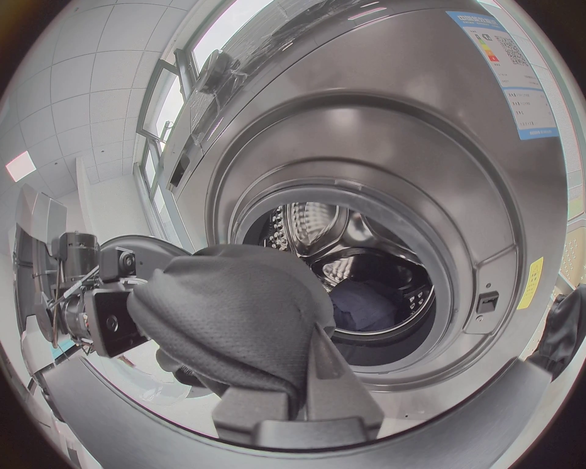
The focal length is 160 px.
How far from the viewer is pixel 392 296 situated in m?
0.364

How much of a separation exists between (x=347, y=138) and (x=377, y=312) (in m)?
0.338

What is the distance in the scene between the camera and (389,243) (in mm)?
382

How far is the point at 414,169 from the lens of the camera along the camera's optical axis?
92 millimetres

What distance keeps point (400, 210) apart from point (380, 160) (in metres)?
0.041

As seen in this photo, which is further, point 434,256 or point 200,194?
point 200,194

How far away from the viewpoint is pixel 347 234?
0.440m

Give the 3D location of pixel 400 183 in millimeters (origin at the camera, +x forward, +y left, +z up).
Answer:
(102, -81, 38)

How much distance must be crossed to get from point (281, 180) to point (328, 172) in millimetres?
48

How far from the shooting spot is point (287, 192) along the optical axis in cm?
15.0

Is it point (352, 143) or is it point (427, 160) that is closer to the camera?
point (427, 160)

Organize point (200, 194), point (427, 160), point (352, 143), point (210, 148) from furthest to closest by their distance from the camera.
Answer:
point (200, 194) → point (210, 148) → point (352, 143) → point (427, 160)

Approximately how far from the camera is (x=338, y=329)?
30.1 cm

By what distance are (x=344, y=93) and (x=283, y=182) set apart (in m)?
0.093

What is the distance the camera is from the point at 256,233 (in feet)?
0.815

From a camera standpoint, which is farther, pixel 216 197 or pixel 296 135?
pixel 216 197

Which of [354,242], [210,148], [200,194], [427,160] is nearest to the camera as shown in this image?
[427,160]

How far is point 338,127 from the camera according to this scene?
0.352 feet

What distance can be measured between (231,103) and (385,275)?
52.3 cm

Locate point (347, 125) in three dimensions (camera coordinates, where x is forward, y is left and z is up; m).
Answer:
(0.103, -0.042, 0.083)

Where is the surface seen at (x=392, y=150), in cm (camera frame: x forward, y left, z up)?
(9.5, -7.2, 6.1)

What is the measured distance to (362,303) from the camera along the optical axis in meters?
0.317

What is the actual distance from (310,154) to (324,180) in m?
0.029
